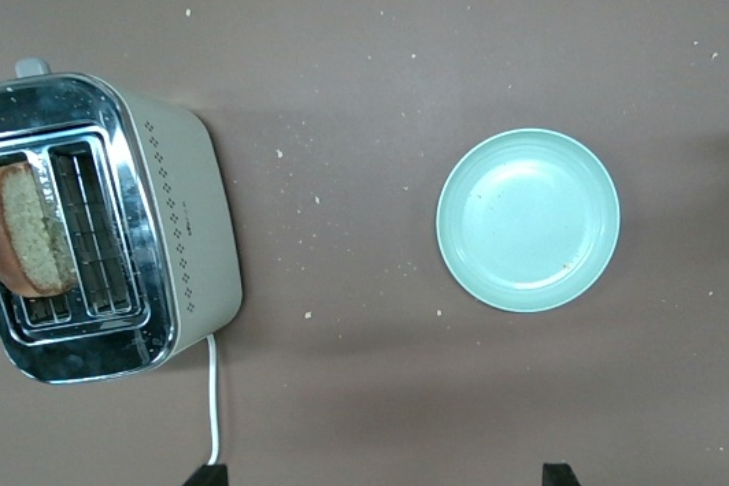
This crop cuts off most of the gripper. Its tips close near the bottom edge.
gap between jaw tips and the slice located at (25, 241)? Tell me briefly.
37.3cm from the fingertips.

gap between jaw tips and the toaster located at (122, 162)? Tell me briefly.
36.6cm from the fingertips.

